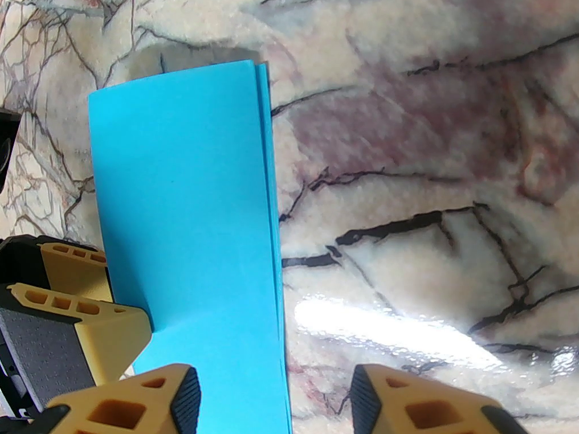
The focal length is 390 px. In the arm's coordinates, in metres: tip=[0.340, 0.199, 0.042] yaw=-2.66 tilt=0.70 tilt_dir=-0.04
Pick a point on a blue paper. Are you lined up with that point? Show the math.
Blue paper: pixel (184, 166)
Going straight down, the gripper lands at: (357, 318)
Gap right in the picture ≈ -0.063 m
Gap up in the picture ≈ 0.050 m
Picture right, in the arm's axes = (cos(yaw), sin(yaw)) = (cos(-2.66), sin(-2.66)) = (-0.886, -0.463)
Picture up, in the arm's axes = (-sin(yaw), cos(yaw)) = (0.463, -0.886)
Move = gap right × picture right + gap up × picture up = -0.063 × (-0.886, -0.463) + 0.050 × (0.463, -0.886) = (0.079, -0.015) m
Target = tip + move = (0.340, 0.199) + (0.079, -0.015) = (0.419, 0.184) m
Length of the move = √(0.079² + (-0.015)²) = 0.080 m
Lined up (within 0.02 m)? 0.080 ≥ 0.02, so no
